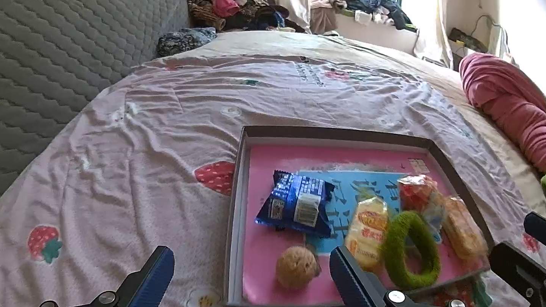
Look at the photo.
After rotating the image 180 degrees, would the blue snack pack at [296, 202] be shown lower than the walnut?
yes
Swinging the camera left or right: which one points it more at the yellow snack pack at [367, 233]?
right
